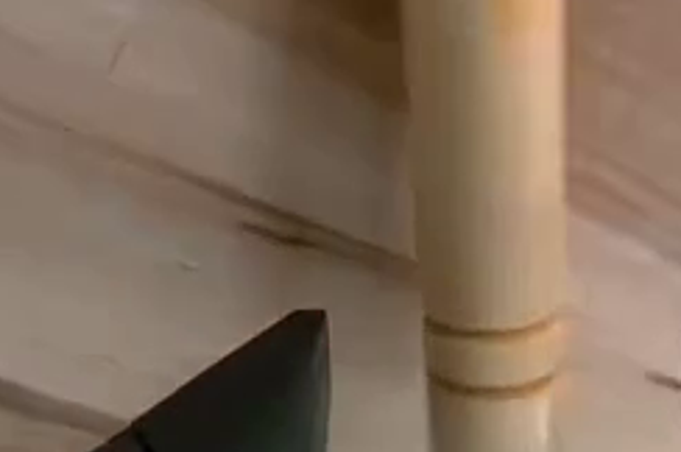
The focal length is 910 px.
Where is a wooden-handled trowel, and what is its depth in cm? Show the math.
Position in the image: (478, 104)
Endpoints: (407, 106), (564, 101)
Size in pixels = √((564 - 407)² + (106 - 101)²) = 157 px
True size ≈ 1.7 cm
Distance from the camera = focal length × true size / size in pixels = 910 × 1.7 / 157 = 9.9 cm
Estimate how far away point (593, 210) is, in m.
0.130
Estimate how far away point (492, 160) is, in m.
0.095
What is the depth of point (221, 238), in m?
0.117
